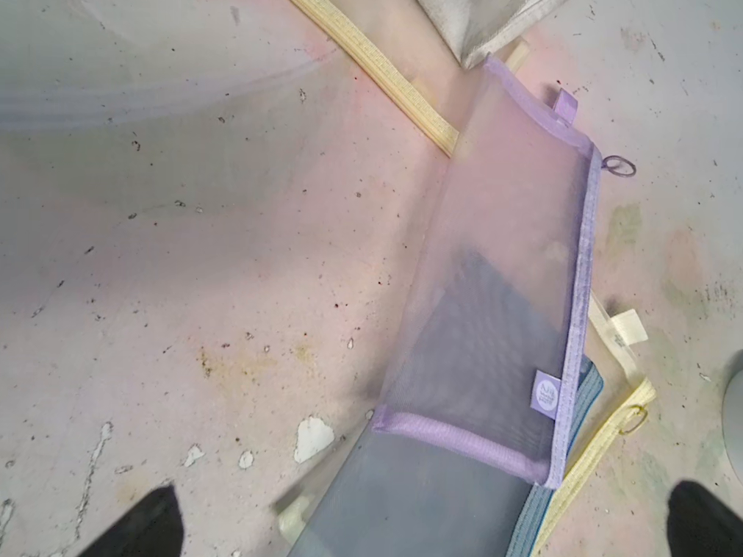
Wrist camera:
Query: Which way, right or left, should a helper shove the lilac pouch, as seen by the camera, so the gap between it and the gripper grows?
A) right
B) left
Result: A)
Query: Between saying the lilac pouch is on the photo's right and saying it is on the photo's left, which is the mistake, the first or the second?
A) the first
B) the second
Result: B)
